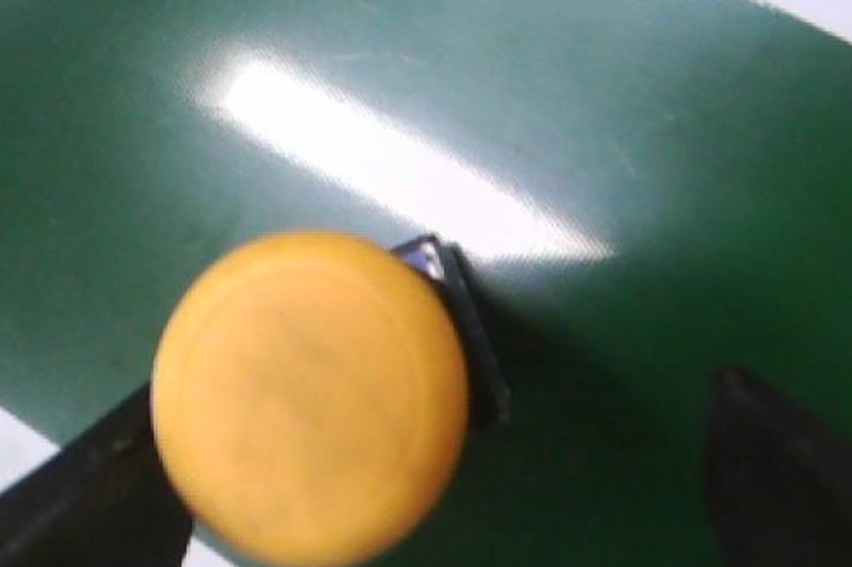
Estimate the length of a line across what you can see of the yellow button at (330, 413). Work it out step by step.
True size ≈ 3.4 cm
Opposite edges: (271, 236), (378, 554)
Size in the image = √((378 − 271)² + (554 − 236)²) = 336 px
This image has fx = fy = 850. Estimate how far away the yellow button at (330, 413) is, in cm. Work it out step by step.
Depth = focal length × true size / size in the image = 850 × 3.4 / 336 = 8.6 cm
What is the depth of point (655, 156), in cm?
16.8
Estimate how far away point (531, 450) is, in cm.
16.6
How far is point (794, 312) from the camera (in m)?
0.161
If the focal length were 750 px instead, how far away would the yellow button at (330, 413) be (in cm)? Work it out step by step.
Depth = focal length × true size / size in the image = 750 × 3.4 / 336 = 7.6 cm
